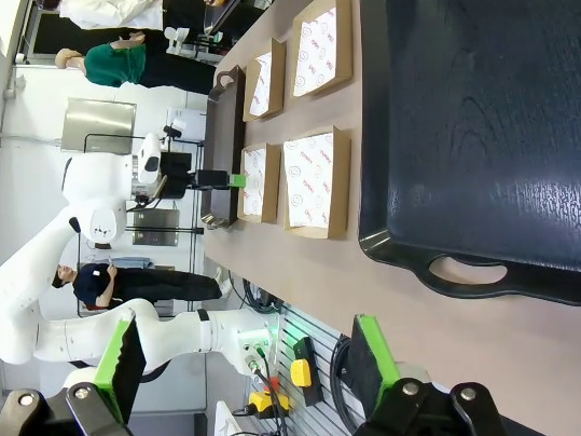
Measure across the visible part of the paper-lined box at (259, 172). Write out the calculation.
Real span ≈ 14.6 cm
Endpoints: (256, 222), (262, 144)
Apparent span = √((262 - 256)² + (222 - 144)²) = 78 px
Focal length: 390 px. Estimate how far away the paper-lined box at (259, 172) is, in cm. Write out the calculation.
Distance = focal length × real span / apparent span = 390 × 14.6 / 78 = 73.0 cm
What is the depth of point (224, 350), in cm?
99.7
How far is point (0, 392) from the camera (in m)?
3.49
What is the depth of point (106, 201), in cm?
67.4
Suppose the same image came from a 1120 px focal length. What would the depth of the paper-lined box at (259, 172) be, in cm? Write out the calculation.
Distance = focal length × real span / apparent span = 1120 × 14.6 / 78 = 209.6 cm
